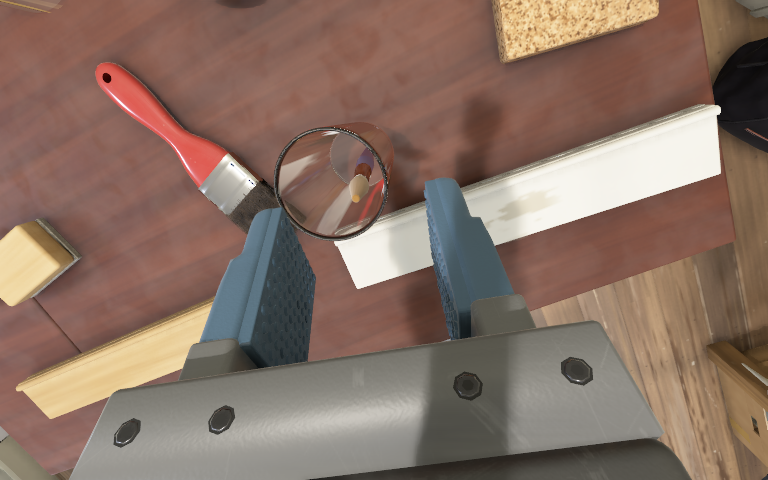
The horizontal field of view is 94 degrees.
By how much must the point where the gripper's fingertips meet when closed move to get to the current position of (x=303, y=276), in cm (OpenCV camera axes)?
(-2.2, 1.5, -0.2)

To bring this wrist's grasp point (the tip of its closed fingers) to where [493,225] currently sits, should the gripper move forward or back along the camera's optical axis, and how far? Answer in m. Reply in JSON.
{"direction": "forward", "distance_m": 0.202}

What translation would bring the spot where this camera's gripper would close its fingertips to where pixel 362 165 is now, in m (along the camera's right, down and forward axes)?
(-0.002, -0.031, 0.026)

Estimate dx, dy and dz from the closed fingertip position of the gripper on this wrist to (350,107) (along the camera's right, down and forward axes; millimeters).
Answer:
(-23, -118, 193)

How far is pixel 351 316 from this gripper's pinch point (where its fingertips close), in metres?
0.284

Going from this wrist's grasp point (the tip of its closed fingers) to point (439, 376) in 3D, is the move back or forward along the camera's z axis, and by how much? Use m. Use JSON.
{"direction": "back", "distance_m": 0.070}

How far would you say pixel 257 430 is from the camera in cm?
6.0

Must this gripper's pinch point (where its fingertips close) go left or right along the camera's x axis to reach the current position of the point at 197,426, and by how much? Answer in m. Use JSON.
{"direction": "left", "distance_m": 0.025}

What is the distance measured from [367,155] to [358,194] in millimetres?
87

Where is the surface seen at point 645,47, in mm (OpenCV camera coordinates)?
(215, -158, 294)

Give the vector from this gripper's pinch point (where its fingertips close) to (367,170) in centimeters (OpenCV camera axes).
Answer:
(0.0, -2.7, 1.9)

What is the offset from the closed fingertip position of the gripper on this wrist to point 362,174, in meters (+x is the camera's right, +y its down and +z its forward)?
(-0.001, -0.023, 0.004)

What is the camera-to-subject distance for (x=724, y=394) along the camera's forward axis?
1.270m

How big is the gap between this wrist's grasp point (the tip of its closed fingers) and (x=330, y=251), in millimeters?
249

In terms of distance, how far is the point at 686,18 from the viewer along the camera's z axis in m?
0.285

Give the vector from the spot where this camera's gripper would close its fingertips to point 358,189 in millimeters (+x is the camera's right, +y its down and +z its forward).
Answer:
(-1, -14, -18)

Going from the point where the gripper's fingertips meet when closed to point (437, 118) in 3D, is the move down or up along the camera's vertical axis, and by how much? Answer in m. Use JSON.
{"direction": "up", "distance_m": 0.108}

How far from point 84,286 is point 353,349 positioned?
316 millimetres

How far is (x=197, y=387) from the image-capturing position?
2.68 inches
